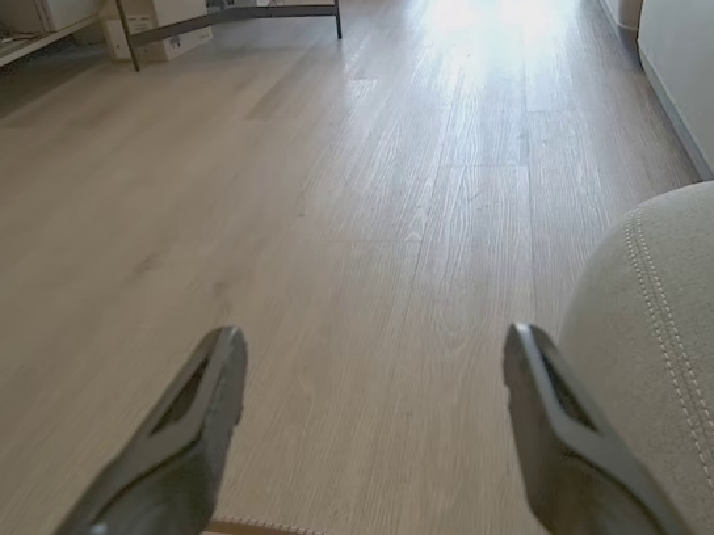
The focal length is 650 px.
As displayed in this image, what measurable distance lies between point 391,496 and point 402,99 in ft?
4.159

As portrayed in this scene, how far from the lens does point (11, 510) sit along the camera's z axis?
74.4cm

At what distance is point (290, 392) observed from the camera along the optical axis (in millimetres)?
852

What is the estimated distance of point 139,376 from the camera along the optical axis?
0.910 meters

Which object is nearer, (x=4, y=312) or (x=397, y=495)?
(x=397, y=495)

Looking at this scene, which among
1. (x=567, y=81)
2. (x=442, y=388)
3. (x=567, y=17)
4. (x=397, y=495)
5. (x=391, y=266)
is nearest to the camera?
(x=397, y=495)

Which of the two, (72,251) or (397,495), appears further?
(72,251)

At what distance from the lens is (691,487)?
306mm

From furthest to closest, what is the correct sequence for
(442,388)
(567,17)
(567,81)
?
1. (567,17)
2. (567,81)
3. (442,388)

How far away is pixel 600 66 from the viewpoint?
5.915 feet

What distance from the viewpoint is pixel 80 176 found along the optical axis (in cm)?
156.0

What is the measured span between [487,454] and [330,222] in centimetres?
60.2

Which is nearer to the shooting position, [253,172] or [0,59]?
[253,172]

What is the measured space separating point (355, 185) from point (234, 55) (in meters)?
1.263

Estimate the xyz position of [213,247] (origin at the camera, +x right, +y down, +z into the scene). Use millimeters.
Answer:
(-262, -37, 1195)

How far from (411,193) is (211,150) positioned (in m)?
0.581

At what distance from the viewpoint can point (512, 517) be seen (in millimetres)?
665

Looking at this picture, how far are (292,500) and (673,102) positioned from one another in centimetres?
101.7

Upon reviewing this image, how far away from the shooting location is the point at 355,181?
1363mm

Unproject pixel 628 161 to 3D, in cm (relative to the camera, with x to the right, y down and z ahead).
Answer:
(54.5, -21.2, 130.0)

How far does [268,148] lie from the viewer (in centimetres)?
156.0

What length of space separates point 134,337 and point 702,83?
98.0 centimetres

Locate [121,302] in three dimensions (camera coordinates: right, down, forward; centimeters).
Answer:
(-38.4, 5.7, 107.5)
